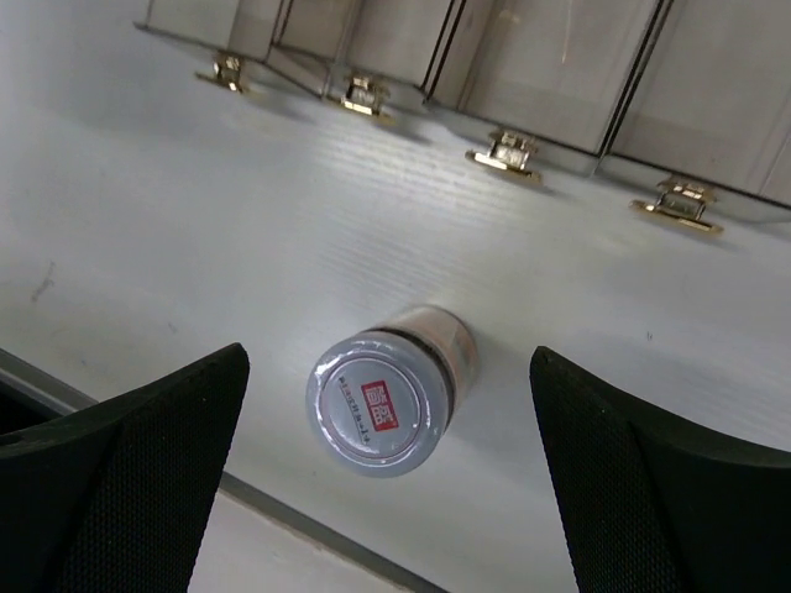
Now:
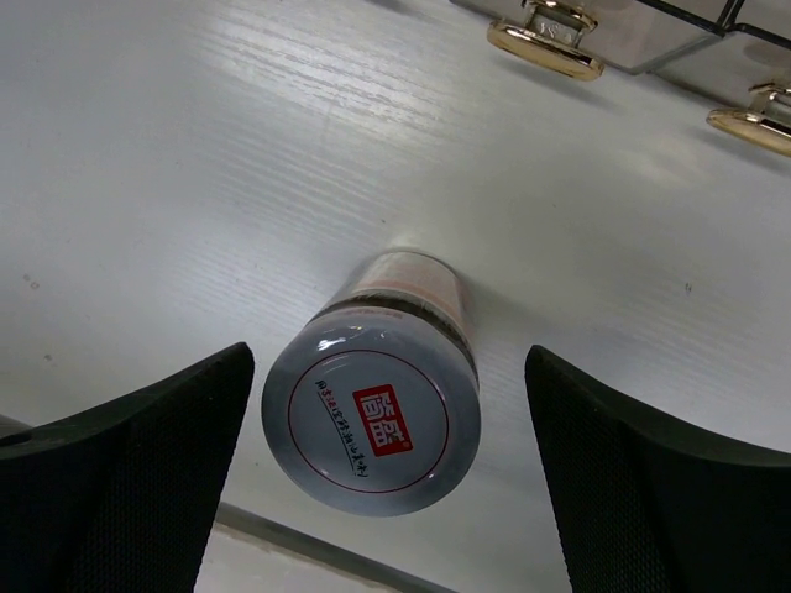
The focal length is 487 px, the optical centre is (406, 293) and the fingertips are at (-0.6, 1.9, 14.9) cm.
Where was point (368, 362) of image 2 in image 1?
[370, 365]
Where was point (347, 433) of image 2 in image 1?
[358, 414]
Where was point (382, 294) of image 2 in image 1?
[391, 327]
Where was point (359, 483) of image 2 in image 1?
[364, 451]
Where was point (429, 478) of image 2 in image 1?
[409, 449]
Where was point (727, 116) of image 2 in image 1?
[637, 205]
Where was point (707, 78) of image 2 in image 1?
[633, 178]
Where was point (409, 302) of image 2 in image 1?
[406, 332]
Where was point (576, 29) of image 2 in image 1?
[522, 153]
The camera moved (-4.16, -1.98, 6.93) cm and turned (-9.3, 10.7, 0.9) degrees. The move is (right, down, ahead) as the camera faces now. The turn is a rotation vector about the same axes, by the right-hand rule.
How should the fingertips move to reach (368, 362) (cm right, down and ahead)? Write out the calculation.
Same point in image 1: (370, 365)
Lens distortion: small
Without the rotation = (370, 365) rotated by (9.3, -10.7, -0.9) degrees = (277, 288)
Disparity in x = 277 - 368 = -91 px
Pixels from centre = 277 - 406 = -129 px
Depth = (focal length × move right - pixels from centre × move ahead) / disparity = (487 × (-4.16) - (-129) × 6.93) / (-91) = (-2025.92 - (-893.97)) / (-91) = -1131.95 / (-91) = 12.4 cm
Right of the camera = (x - centre x) × depth / focal length = (368 - 406) × 12.4 / 487 = -1.0 cm
Down from the camera = (y - centre y) × depth / focal length = (362 - 293) × 12.4 / 487 = 1.8 cm
From the fingertips = (right, down, depth) - fingertips = (-1.0, 1.8, 12.4) - (-0.6, 1.9, 14.9) = (-0.4, -0.1, -2.5) cm
Between the fingers? no
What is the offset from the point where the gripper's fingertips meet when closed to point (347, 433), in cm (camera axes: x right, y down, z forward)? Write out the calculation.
Same point in image 1: (358, 414)
Lens distortion: small
Without the rotation = (358, 414) rotated by (9.3, -10.7, -0.9) degrees = (267, 337)
Disparity in y = 337 - 433 = -96 px
Pixels from centre = 337 - 293 = 44 px
Depth = (focal length × move down - pixels from centre × move ahead) / disparity = (487 × (-1.98) - 44 × 6.93) / (-96) = (-964.26 - 304.92) / (-96) = -1269.18 / (-96) = 13.2 cm
Right of the camera = (x - centre x) × depth / focal length = (347 - 406) × 13.2 / 487 = -1.6 cm
Down from the camera = (y - centre y) × depth / focal length = (433 - 293) × 13.2 / 487 = 3.8 cm
From the fingertips = (right, down, depth) - fingertips = (-1.6, 3.8, 13.2) - (-0.6, 1.9, 14.9) = (-1.0, 1.9, -1.7) cm
Between the fingers? maybe
